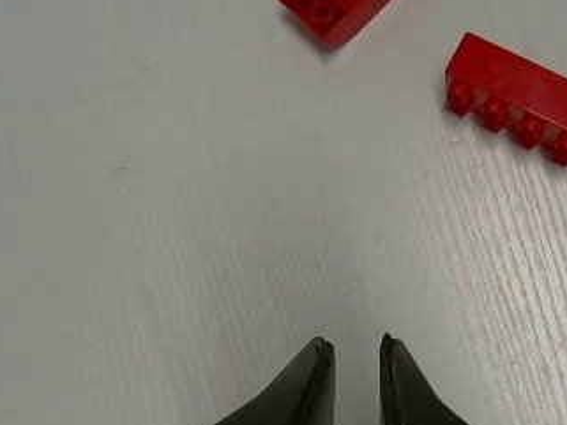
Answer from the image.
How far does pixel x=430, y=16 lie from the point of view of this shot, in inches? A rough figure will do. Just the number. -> 12
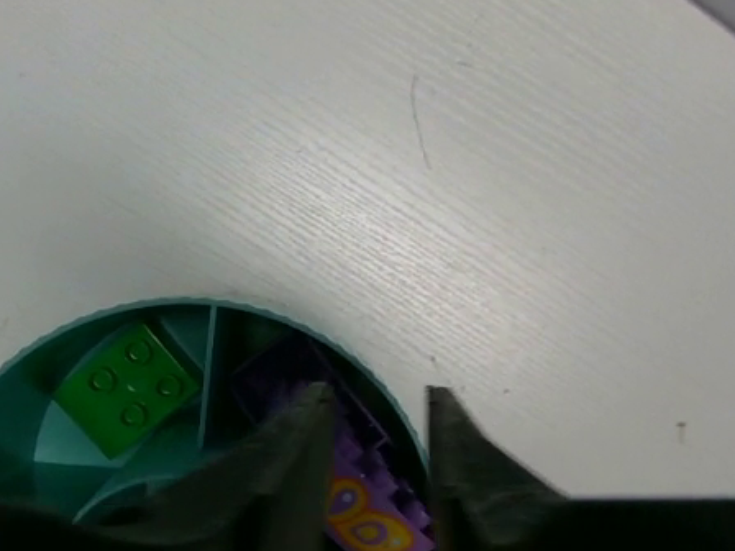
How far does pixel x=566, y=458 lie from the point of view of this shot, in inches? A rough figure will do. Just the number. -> 11
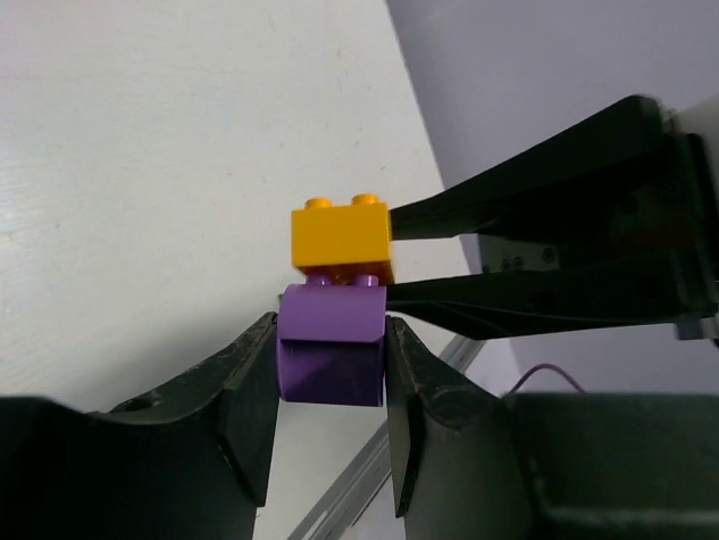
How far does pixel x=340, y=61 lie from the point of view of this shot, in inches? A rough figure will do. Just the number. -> 21
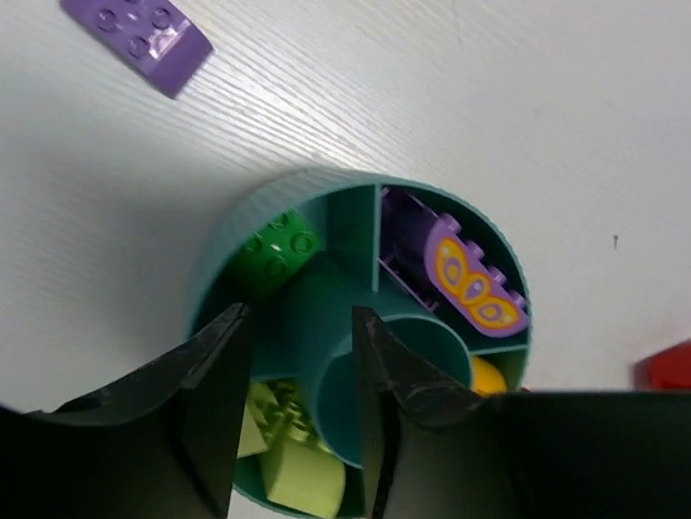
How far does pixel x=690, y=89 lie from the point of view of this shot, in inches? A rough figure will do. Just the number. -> 13
